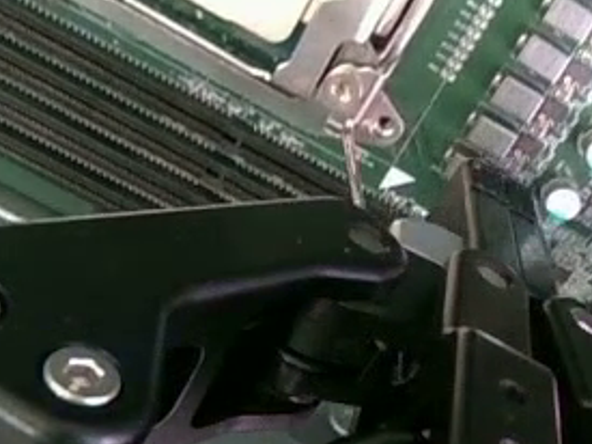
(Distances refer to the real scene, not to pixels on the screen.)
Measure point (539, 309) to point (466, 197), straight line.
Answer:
Approximately 0.030 metres
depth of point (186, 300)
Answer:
Approximately 0.090 metres
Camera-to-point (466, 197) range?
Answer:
Approximately 0.147 metres
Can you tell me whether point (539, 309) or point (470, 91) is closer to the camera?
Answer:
Point (539, 309)
